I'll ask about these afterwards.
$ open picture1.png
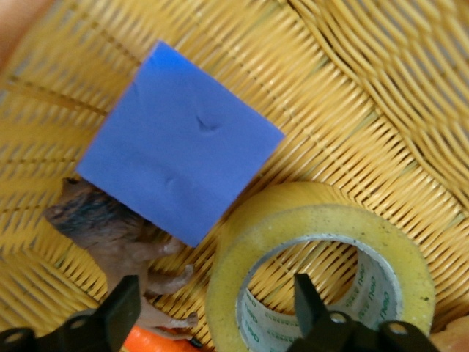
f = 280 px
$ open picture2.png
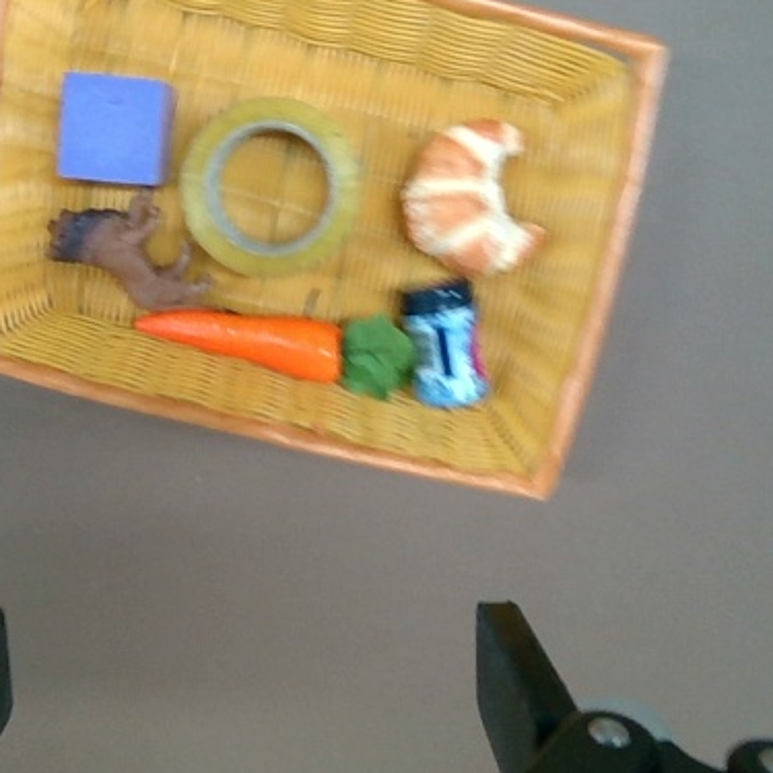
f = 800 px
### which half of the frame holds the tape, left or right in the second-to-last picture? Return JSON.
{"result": "right"}

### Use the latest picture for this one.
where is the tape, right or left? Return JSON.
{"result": "left"}

